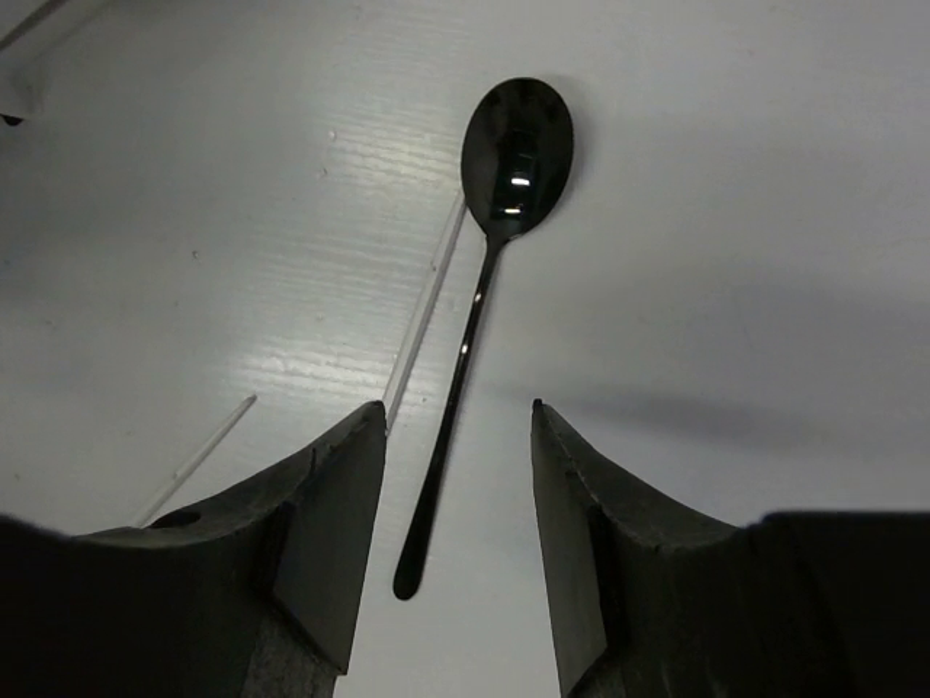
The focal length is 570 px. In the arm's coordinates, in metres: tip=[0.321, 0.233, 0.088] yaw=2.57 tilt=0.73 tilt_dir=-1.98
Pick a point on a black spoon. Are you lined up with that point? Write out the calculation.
Black spoon: at (518, 149)
Where the gripper would land if lowered vertically: (494, 363)
Error right in the image ~ 0.010 m
Error up in the image ~ 0.077 m
Image right, in the arm's axes = (cos(yaw), sin(yaw)) = (cos(2.57), sin(2.57)) = (-0.841, 0.541)
Image up, in the arm's axes = (-sin(yaw), cos(yaw)) = (-0.541, -0.841)
Move = error right * image right + error up * image up = 0.010 * (-0.841, 0.541) + 0.077 * (-0.541, -0.841) = (-0.050, -0.059) m
Goal = tip + move = (0.321, 0.233) + (-0.050, -0.059) = (0.271, 0.174) m
Distance to move = sqrt((-0.050)**2 + (-0.059)**2) = 0.077 m
Lined up (within 0.02 m)? 0.077 >= 0.02, so no
